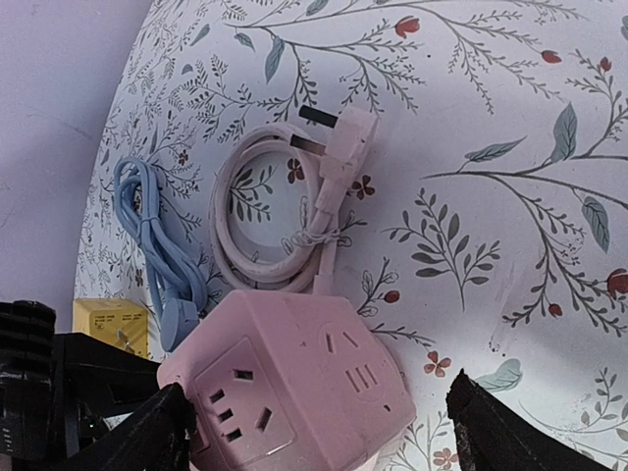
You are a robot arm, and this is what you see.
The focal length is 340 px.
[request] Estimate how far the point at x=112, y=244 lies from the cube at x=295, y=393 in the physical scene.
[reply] about 35.6 centimeters
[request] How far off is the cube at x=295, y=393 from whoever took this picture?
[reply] about 7.6 centimeters
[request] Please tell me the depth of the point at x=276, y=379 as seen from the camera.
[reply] about 7.8 centimeters
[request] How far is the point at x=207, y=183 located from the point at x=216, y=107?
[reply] about 6.3 centimeters
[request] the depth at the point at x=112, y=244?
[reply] about 34.4 centimeters
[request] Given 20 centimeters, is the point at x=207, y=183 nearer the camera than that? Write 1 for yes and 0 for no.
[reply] 0
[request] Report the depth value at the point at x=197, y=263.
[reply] about 23.9 centimeters
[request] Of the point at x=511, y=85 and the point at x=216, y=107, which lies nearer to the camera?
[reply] the point at x=511, y=85
